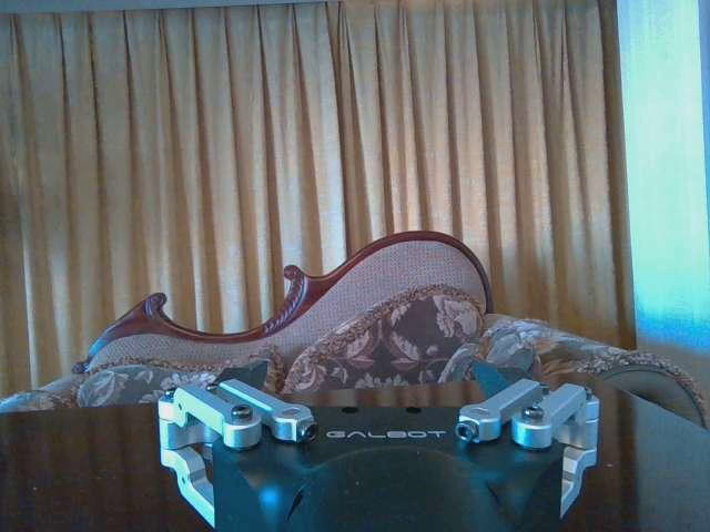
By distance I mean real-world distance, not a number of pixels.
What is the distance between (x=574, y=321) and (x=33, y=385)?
9.512ft

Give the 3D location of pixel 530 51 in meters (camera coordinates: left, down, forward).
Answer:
(-0.994, -1.201, 2.378)

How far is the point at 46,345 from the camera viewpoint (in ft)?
7.370

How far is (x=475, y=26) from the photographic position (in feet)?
7.758

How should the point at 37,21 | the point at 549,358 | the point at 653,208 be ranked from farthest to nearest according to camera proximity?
the point at 37,21 → the point at 653,208 → the point at 549,358

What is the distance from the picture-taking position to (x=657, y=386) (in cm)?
93.3

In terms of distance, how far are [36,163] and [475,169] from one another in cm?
232.6

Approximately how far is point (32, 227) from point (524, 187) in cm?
263.9

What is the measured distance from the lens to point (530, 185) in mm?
2390

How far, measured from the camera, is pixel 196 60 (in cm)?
227.5

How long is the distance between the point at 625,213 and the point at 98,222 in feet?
9.263

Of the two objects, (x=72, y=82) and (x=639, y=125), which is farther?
(x=72, y=82)

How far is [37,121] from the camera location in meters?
2.238

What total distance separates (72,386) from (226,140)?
1.370 metres

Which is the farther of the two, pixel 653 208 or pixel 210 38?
pixel 210 38

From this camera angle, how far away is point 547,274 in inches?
93.41

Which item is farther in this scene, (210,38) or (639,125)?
(210,38)

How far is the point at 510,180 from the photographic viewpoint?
7.804 feet

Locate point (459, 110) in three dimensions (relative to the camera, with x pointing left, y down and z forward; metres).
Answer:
(-0.597, -0.869, 2.369)

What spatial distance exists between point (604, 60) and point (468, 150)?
35.41 inches

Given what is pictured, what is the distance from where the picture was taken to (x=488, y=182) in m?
2.373

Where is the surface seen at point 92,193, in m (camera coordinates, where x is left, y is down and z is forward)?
(1.355, -0.395, 2.259)

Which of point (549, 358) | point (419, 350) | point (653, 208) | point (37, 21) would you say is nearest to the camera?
point (549, 358)
